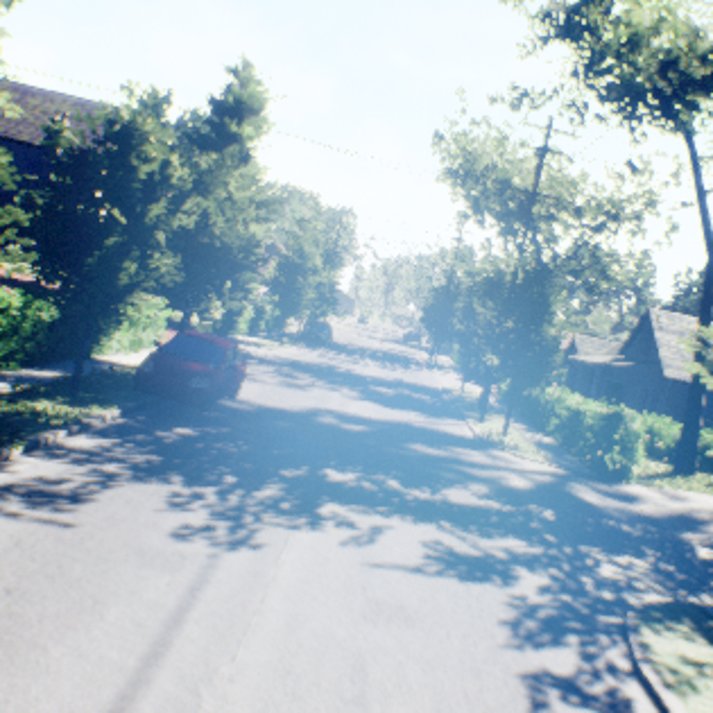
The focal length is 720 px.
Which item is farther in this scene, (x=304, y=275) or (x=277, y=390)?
(x=304, y=275)

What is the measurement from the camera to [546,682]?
310 inches

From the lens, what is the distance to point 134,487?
11.3 metres

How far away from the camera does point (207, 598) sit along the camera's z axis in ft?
26.6

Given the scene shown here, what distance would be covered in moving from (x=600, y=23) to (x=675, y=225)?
1412 cm

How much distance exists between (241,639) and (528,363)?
19023 millimetres

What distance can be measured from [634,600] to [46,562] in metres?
8.13

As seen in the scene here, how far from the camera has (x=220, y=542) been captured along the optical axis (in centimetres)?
981

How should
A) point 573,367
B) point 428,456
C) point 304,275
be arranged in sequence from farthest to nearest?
point 573,367 → point 304,275 → point 428,456

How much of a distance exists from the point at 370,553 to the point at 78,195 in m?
9.62

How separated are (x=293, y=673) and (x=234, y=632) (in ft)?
2.74

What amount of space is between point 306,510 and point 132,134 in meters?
8.55

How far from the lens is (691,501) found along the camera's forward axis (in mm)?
20068

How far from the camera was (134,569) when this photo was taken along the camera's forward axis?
332 inches

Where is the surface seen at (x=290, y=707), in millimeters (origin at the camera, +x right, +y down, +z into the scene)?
(-519, 2905, 6409)

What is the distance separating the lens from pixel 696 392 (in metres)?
26.0

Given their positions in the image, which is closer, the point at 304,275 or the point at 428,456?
the point at 428,456

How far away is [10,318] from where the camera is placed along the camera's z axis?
16200 mm

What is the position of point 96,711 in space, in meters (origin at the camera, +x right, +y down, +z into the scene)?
(-1.92, 2.63, 5.83)

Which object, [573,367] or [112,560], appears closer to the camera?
[112,560]

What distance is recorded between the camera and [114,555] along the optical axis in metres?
8.69

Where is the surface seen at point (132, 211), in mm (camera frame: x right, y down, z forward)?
(-4782, -3179, 15764)

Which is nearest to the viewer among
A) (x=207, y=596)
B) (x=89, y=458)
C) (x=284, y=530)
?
(x=207, y=596)
